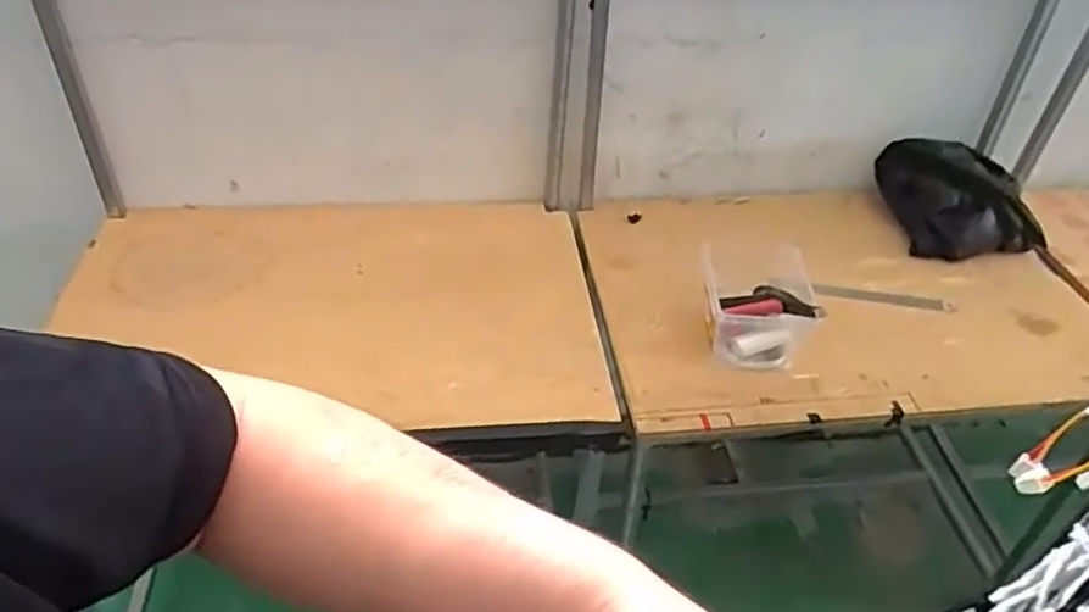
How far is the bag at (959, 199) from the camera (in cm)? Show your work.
Edges: (876, 158), (1045, 247)
Real size ~ 38.1 cm
Apparent size = sqrt((1045 - 876)**2 + (247 - 158)**2) = 191 px
Focal length ~ 780 px
Depth = focal length * real size / apparent size = 780 * 38.1 / 191 = 155.6 cm
